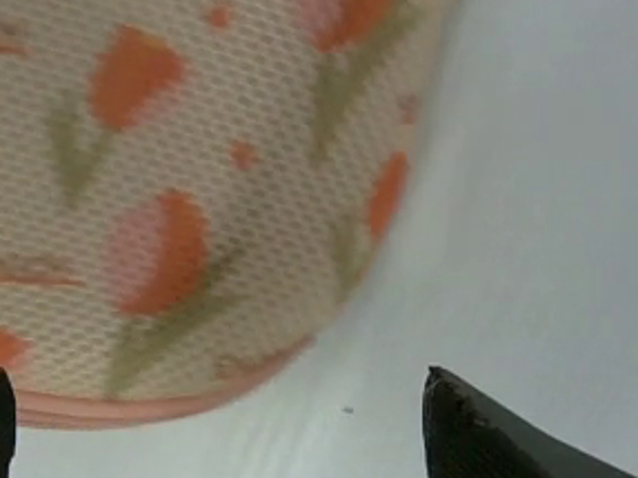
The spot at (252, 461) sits 25 centimeters from the camera.
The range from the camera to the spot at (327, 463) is 25 centimeters.
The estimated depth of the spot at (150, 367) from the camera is 20 centimeters.
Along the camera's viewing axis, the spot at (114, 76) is 19 centimeters out.
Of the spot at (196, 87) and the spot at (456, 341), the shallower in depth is the spot at (196, 87).
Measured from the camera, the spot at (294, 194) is 20 centimeters away.
